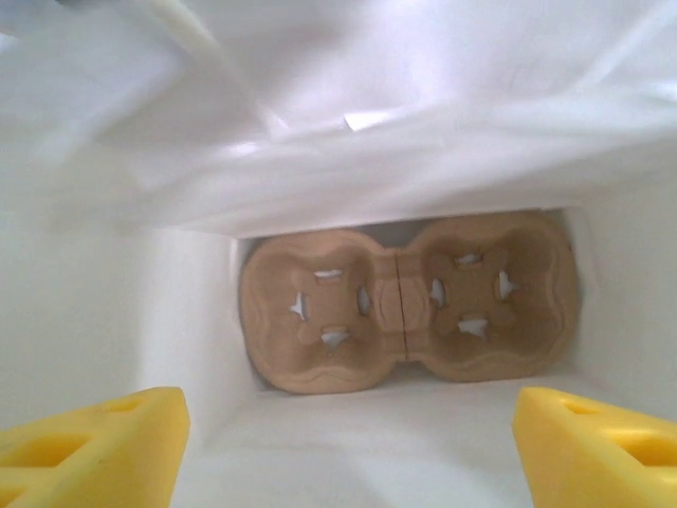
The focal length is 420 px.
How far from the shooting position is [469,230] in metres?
0.27

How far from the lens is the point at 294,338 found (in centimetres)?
30.4

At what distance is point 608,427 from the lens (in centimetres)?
7.0

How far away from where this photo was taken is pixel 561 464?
0.07 m

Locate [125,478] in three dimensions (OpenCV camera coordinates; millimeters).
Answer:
(-37, 38, 70)

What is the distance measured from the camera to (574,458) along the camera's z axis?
0.07 m

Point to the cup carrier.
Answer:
[407, 302]

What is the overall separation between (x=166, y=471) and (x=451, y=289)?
0.25 meters

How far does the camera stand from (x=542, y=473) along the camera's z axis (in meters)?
0.08

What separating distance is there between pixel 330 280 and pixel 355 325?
38 millimetres

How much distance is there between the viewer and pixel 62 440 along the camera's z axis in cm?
7.0

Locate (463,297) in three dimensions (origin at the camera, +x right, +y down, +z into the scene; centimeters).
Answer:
(8.7, 3.1, 30.0)

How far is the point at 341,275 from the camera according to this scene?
307 millimetres
